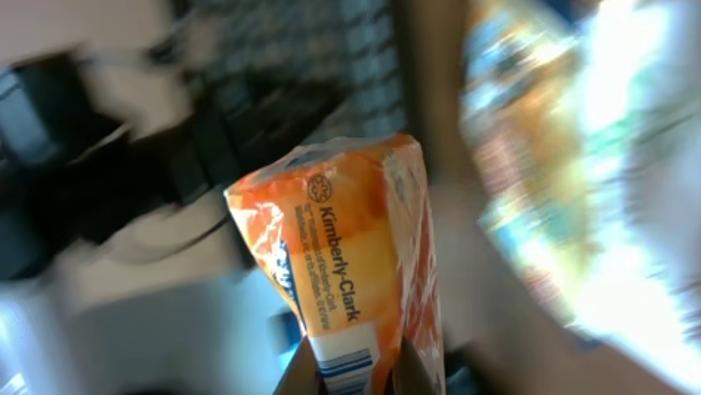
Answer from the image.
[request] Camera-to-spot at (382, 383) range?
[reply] Depth: 7.9 centimeters.
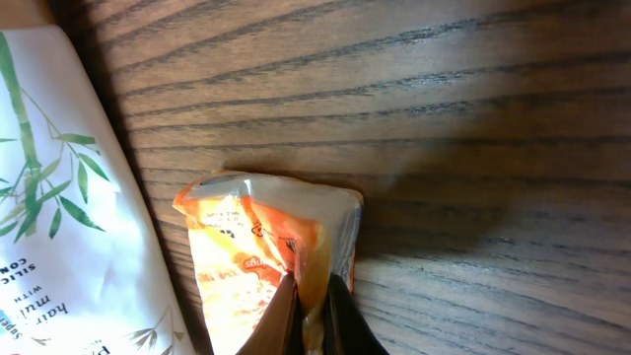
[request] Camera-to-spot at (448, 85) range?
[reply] Depth: 6.9 centimeters.
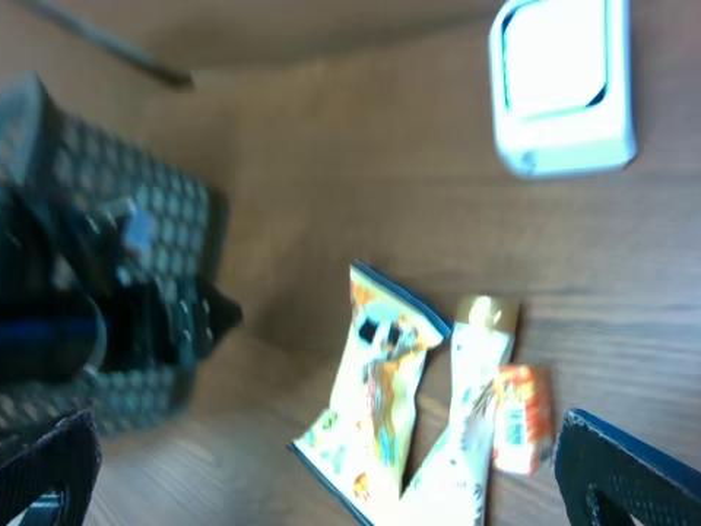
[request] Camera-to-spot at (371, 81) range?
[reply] Depth: 55.3 centimeters.
